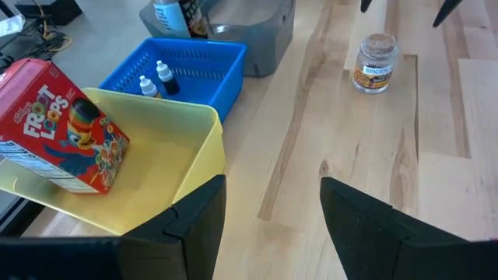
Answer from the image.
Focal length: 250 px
**Which side of the fingers is the yellow tray located at 148,167 on, and how far over in m? Return JSON. Positive means right.**
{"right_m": -0.126}

**Test item: indicate whether the red cereal box located at 58,128 is located left or right of the gripper. Return JSON.**
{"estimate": "left"}

